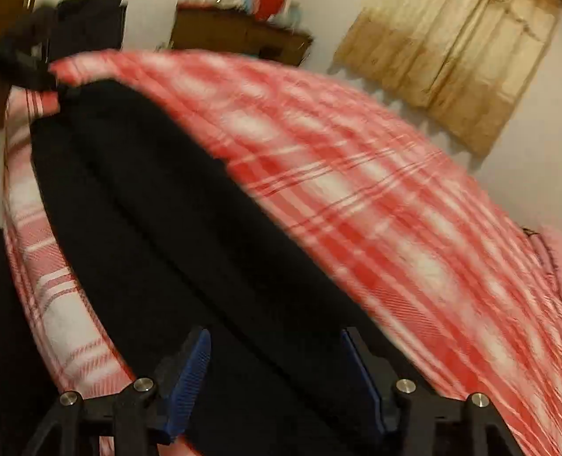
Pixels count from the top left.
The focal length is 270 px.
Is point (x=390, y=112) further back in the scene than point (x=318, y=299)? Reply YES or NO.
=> YES
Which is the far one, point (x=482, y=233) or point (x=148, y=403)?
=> point (x=482, y=233)
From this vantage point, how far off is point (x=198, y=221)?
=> approximately 203 millimeters
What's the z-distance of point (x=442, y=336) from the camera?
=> approximately 228 millimeters
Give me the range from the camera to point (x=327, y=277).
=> approximately 207 millimeters
